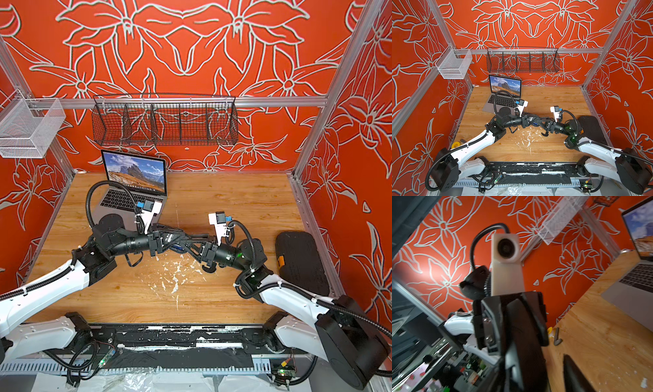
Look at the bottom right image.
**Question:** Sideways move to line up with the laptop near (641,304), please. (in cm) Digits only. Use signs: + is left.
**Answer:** -33.1

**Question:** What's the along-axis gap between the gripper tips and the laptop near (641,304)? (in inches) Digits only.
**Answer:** 10.0

